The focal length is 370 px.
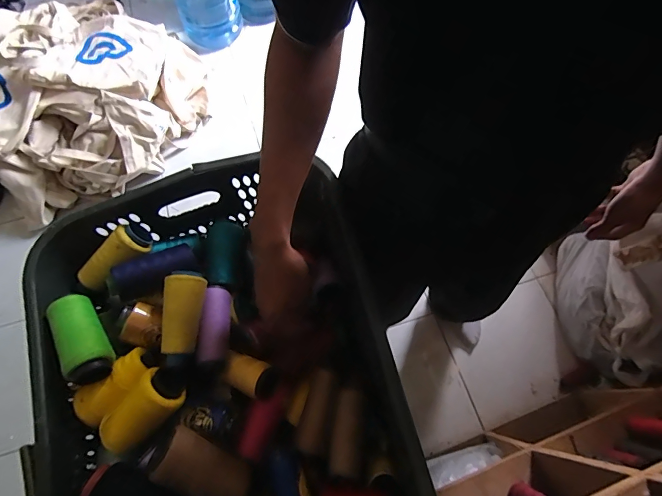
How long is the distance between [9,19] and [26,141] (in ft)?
1.69

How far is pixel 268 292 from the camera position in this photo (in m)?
0.42

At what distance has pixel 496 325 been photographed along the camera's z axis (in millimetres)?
1234

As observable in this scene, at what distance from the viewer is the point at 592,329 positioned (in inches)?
43.55

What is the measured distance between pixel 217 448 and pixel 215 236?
0.29 m

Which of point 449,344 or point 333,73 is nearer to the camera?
point 333,73

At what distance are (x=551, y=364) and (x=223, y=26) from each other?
182.1cm

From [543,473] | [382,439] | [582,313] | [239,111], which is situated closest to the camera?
[382,439]

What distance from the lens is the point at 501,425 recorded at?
1.11m

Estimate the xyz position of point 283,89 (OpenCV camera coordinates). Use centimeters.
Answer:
(-5.0, -16.7, 39.2)

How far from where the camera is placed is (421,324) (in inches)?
50.31

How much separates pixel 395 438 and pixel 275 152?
1.411 feet

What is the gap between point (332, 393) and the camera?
539 mm

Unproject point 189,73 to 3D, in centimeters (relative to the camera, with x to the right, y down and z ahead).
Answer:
(-59.8, -73.7, 157.1)

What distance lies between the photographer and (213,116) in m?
1.53

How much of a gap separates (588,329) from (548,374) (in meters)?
0.19

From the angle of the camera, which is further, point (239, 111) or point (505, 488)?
point (239, 111)

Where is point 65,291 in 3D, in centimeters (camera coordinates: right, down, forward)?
(-36.2, 5.9, 50.6)

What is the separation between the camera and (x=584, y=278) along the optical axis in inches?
43.77

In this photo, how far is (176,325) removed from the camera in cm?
46.5

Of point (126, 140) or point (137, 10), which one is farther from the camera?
point (137, 10)

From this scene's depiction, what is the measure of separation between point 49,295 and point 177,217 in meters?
0.19

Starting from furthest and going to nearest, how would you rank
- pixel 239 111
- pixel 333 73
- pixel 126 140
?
1. pixel 239 111
2. pixel 126 140
3. pixel 333 73
